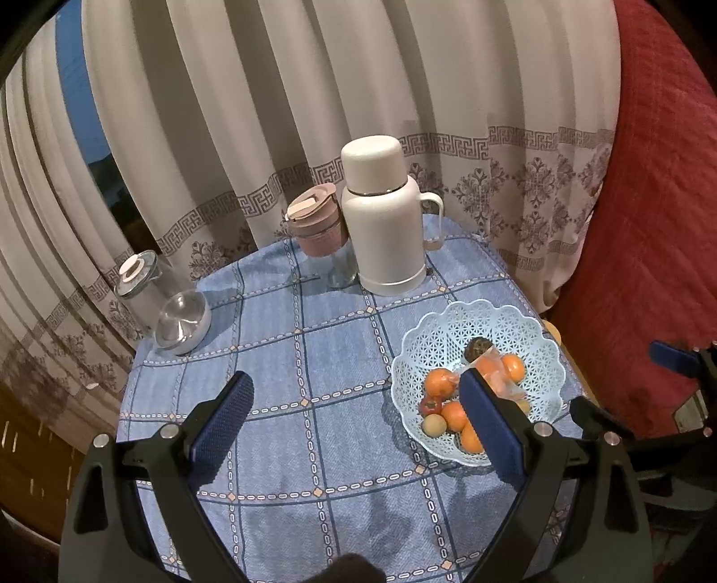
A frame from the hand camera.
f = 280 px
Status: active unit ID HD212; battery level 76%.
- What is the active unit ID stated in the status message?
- HD212
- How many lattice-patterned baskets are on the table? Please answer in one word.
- One
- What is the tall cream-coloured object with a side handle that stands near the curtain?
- It is a thermos flask.
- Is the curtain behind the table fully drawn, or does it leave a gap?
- It leaves a gap at left.
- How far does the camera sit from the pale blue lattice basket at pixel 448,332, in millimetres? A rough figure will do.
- 362 mm
